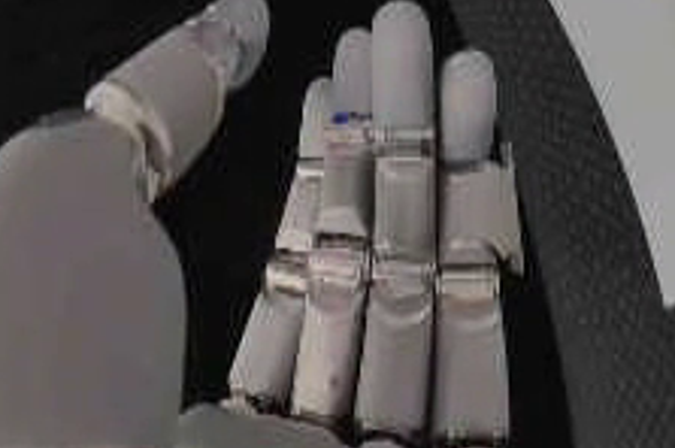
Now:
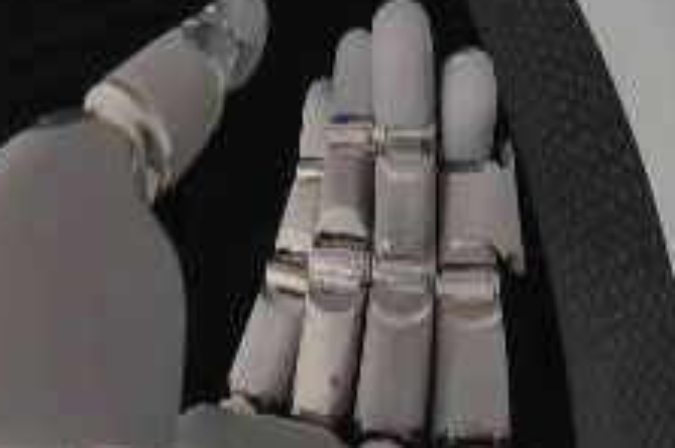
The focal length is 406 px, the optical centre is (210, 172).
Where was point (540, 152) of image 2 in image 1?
[529, 160]
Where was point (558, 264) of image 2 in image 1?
[549, 265]
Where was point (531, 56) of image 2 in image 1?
[518, 69]
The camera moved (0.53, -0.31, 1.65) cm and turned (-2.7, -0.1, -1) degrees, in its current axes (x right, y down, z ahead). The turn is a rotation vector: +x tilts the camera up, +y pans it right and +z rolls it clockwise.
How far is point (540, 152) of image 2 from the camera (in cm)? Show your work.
Match in image 1: (529, 160)
Lens distortion: too large to triangulate
Depth ≈ 23.7 cm
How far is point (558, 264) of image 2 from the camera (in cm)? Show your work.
Match in image 1: (549, 265)
Lens distortion: too large to triangulate
Depth ≈ 22.1 cm
